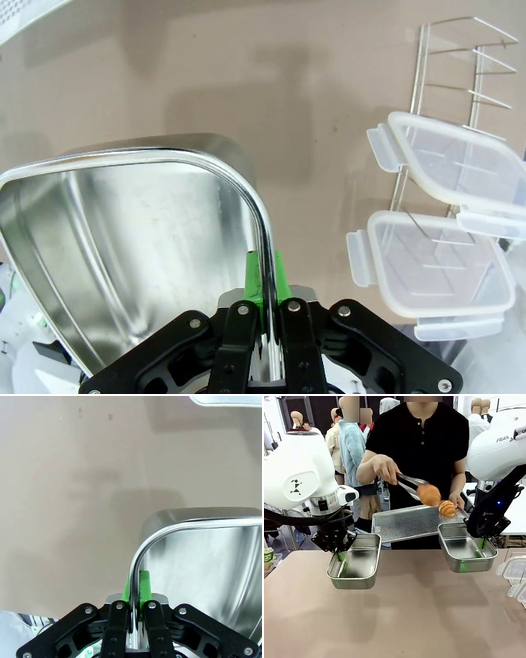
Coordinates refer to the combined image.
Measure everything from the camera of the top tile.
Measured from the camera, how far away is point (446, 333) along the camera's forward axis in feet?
0.731

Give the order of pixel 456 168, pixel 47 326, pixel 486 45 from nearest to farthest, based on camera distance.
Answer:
pixel 456 168 < pixel 486 45 < pixel 47 326

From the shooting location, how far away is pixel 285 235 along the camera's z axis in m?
0.385

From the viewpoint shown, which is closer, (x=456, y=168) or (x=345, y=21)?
(x=456, y=168)

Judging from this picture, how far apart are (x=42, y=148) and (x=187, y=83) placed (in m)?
0.251

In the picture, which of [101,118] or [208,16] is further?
[101,118]

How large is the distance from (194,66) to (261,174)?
0.151 meters

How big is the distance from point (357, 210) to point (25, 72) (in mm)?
521

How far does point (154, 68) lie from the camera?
313 millimetres

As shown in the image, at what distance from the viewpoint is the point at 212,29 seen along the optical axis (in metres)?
0.294

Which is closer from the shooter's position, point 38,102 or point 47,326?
point 38,102

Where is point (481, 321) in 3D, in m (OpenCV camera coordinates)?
(0.222, 0.119, 0.226)

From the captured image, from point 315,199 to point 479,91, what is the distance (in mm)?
266

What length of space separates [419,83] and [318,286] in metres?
0.306

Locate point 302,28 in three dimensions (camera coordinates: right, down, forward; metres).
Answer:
(0.044, -0.193, 0.289)

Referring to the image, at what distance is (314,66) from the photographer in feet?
0.998

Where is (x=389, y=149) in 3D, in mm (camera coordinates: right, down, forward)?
(105, -45, 231)

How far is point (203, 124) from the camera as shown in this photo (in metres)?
0.336

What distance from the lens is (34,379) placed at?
2.617ft

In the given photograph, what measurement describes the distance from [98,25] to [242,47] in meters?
0.194

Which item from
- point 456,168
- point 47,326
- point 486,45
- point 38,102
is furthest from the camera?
point 47,326

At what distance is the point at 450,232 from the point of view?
32.5 cm

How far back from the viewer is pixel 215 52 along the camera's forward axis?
0.996ft
